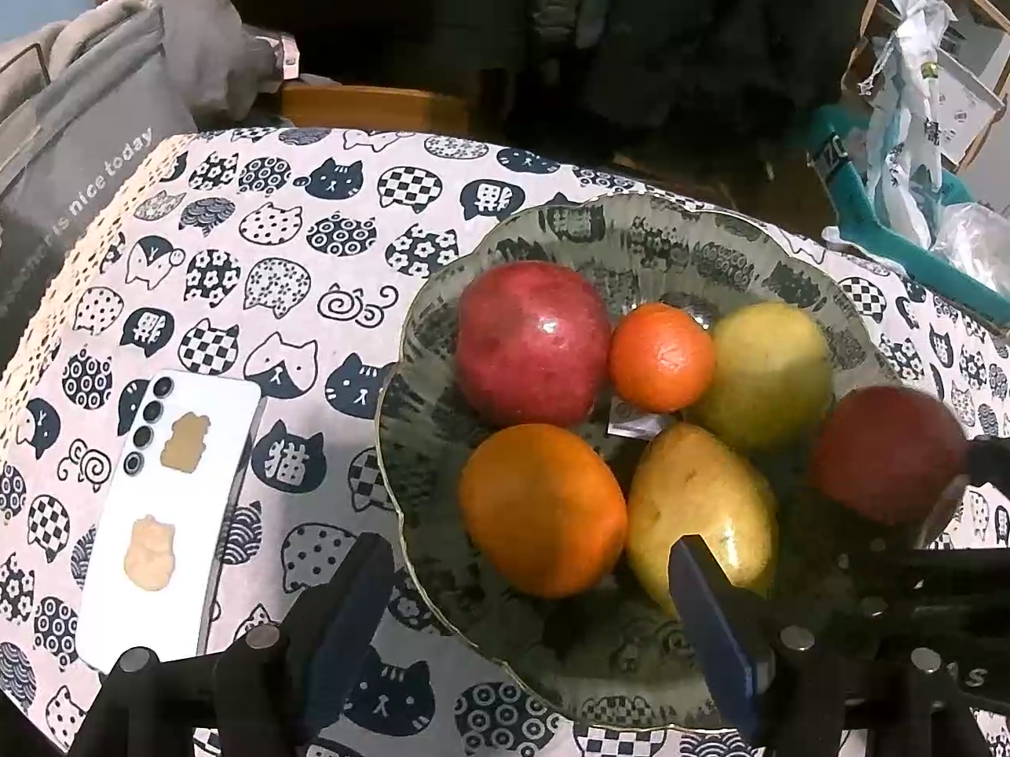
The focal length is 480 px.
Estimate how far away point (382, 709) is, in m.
0.16
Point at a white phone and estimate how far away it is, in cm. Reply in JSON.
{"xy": [170, 513], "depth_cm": 17.4}
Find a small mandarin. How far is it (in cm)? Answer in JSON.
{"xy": [661, 356], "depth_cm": 17.7}
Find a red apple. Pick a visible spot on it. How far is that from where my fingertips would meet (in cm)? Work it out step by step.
Where the fingertips would meet: pixel (526, 539), depth: about 13.1 cm
Red apple: pixel (532, 340), depth: about 17.0 cm
Forward = object depth - fingertip depth = 17.0 - 13.1 = 3.9 cm
Right of the fingertips: about 0.2 cm
Down from the fingertips: about -6.1 cm
Distance = sqrt(forward^2 + right^2 + down^2) = sqrt(3.9^2 + 0.2^2 + (-6.1)^2) = 7.2 cm
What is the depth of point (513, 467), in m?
0.16
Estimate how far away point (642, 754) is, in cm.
16.2
